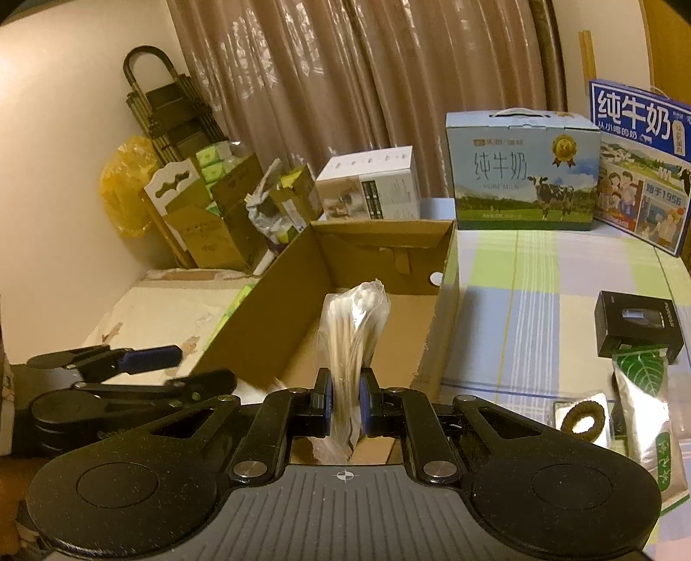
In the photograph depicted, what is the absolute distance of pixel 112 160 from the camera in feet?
3.732

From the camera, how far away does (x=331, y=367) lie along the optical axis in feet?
0.420

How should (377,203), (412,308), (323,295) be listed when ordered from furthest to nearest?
1. (377,203)
2. (323,295)
3. (412,308)

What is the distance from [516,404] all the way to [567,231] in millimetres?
373

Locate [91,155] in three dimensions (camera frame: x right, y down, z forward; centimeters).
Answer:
(-122.9, -69.8, 109.3)

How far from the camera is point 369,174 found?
0.541m

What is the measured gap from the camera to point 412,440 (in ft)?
0.219

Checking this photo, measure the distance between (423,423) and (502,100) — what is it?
1.450 meters

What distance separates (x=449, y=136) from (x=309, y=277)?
12.51 inches

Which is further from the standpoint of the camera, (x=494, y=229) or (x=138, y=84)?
(x=138, y=84)

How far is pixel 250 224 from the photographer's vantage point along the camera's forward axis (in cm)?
126.3

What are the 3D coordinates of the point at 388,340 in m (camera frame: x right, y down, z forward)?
(0.058, 0.055, 0.427)

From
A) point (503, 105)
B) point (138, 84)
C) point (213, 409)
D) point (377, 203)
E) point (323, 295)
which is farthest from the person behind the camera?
point (138, 84)

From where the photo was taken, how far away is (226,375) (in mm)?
199

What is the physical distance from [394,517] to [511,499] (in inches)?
0.86

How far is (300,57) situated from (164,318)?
133.4 centimetres

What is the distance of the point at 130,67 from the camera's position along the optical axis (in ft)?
3.615

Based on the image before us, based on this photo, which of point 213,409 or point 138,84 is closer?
point 213,409

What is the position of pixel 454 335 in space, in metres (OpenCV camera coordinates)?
(0.144, 0.048, 0.405)

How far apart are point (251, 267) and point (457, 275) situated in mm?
1014

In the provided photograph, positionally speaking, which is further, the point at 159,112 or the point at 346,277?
the point at 159,112

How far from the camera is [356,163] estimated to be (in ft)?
1.946

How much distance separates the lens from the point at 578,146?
1.231 feet
